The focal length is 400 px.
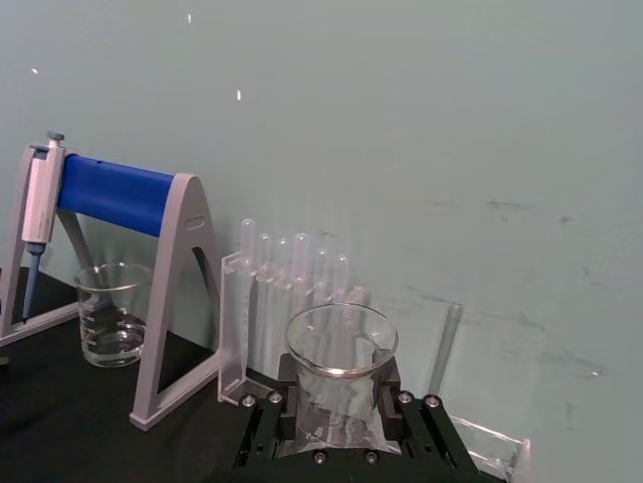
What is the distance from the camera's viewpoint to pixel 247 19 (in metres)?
0.439

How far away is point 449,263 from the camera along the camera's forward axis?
389mm

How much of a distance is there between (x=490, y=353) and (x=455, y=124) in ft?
0.738

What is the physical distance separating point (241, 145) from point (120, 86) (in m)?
0.234

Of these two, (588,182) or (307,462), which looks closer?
(307,462)

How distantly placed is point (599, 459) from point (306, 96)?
455mm

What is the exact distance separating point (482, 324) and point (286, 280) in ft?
0.661

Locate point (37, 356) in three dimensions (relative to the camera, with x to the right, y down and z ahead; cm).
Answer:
(-38.1, 15.5, 53.0)

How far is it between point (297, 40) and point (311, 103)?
66mm

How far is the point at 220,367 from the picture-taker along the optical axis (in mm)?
474

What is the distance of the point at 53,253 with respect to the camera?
0.741 m

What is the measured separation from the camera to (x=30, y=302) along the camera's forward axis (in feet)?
1.638

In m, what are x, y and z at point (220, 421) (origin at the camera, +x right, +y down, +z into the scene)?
(-0.114, 0.207, 0.454)

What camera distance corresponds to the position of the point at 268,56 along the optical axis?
1.431ft

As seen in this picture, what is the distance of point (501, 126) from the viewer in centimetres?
34.0

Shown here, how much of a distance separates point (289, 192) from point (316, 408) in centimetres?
34.2

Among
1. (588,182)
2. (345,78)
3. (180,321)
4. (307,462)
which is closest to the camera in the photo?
(307,462)

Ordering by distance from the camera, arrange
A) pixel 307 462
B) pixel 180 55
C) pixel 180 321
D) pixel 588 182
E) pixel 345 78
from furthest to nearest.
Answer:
pixel 180 321 > pixel 180 55 > pixel 345 78 > pixel 588 182 > pixel 307 462

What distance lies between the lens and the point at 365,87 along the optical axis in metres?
0.391

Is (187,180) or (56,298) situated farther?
(56,298)

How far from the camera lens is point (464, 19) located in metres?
0.335

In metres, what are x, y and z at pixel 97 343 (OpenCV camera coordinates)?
(-0.288, 0.133, 0.512)

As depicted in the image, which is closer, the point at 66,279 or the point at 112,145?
the point at 112,145
